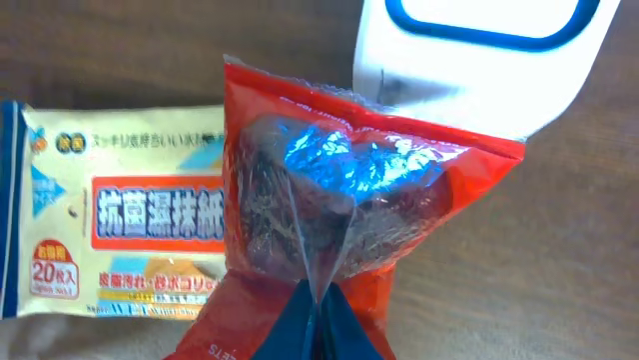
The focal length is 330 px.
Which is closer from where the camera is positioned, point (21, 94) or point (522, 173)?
point (522, 173)

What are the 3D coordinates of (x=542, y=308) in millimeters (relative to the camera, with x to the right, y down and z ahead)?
(121, 69, 171)

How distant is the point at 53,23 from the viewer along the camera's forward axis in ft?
0.760

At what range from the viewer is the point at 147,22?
218 mm

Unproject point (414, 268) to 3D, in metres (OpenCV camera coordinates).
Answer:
(0.056, 0.050, 0.183)

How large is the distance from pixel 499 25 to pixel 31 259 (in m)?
0.274

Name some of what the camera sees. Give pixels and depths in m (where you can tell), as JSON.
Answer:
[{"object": "red packet", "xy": [348, 190]}, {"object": "white scanner", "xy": [469, 60], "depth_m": 0.123}]

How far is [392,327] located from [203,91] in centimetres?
18.5

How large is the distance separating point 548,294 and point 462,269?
0.045 m

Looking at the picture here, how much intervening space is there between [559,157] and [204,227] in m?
0.193

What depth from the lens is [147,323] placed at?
0.696 ft

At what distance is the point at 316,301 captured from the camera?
80 mm

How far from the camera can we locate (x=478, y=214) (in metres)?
0.178

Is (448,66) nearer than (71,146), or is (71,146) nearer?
(448,66)

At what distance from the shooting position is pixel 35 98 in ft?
0.762

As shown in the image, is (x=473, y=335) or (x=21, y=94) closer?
(x=473, y=335)

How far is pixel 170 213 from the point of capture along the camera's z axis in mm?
176

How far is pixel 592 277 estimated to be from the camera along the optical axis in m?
0.168
